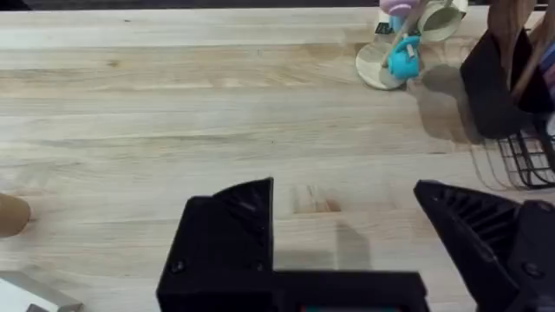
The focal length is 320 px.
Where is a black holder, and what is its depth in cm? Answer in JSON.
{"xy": [512, 122], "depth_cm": 44.9}
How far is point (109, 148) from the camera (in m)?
0.518
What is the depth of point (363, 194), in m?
0.505
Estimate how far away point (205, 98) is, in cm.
55.6
